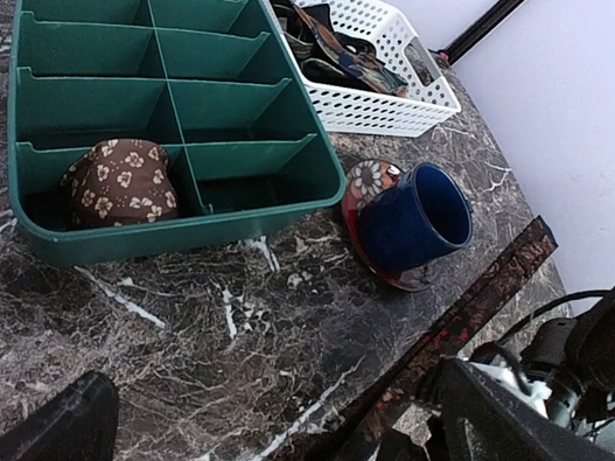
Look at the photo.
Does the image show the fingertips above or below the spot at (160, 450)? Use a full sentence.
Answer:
The fingertips appear above the spot at (160, 450) in the image.
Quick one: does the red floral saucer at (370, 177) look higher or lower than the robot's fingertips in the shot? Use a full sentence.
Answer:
The red floral saucer at (370, 177) is higher in the shot.
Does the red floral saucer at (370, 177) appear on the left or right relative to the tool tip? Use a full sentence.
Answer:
Compared with the jaws, the red floral saucer at (370, 177) is off to the right.
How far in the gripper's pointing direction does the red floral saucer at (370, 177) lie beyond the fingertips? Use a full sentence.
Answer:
Moving straight along its axis, the tool tip reaches the level of the red floral saucer at (370, 177) after 35 centimeters.
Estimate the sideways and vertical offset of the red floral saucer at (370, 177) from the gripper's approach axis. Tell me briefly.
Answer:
Move the gripper 11 centimeters right and 9 centimeters down.
